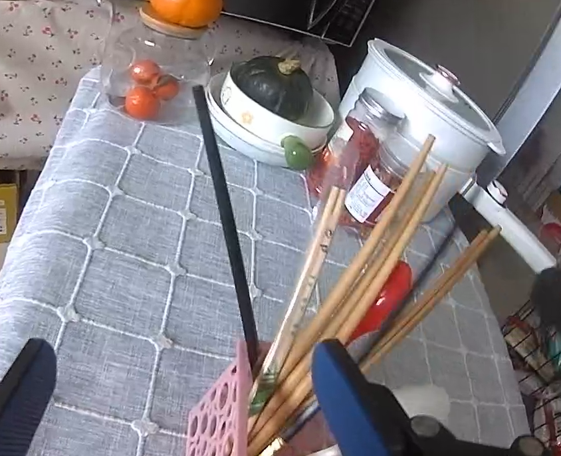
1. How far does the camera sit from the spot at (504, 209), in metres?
0.540 m
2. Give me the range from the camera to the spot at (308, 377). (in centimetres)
20.8 cm
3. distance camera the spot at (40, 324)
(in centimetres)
24.1 cm
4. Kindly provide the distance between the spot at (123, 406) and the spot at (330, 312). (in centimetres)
15.0 cm
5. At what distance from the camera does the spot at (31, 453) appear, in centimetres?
18.3 cm
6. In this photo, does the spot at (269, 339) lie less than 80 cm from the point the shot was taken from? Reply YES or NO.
YES
